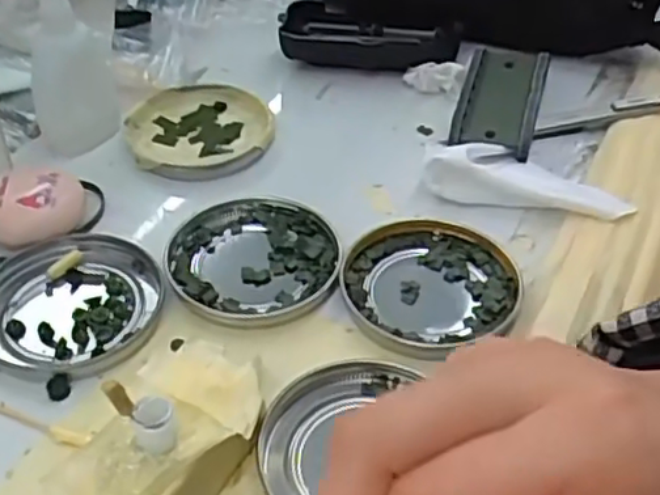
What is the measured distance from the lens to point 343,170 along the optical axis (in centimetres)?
47.9

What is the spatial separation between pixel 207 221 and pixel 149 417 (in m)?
0.151

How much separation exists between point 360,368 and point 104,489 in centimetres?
11.1

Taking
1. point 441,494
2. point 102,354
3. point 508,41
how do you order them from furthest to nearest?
1. point 508,41
2. point 102,354
3. point 441,494

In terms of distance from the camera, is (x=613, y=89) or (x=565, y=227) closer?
(x=565, y=227)

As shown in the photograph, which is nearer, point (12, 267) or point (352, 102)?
point (12, 267)

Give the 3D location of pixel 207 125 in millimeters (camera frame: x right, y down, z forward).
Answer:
(-70, -70, 455)

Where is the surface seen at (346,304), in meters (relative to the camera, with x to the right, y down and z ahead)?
(0.007, 0.025, 0.346)

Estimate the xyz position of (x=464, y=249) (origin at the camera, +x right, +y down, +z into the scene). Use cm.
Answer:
(6.3, 0.1, 37.5)

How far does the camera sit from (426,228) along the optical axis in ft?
1.253

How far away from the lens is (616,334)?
0.248 meters

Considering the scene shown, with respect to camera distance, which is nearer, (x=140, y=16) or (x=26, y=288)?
(x=26, y=288)

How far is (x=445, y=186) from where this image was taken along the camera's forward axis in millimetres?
400

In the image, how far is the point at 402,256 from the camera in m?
0.373

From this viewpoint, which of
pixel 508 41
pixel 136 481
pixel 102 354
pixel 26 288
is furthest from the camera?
pixel 508 41

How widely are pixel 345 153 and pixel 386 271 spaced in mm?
131

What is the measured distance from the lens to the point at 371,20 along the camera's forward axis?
0.525m

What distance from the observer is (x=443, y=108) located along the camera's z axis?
472 mm

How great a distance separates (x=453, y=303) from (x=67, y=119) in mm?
232

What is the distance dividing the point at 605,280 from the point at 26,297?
10.23 inches

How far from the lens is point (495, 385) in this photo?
6.69 inches

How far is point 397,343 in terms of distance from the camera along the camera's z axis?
329mm

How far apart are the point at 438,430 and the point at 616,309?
0.211 meters
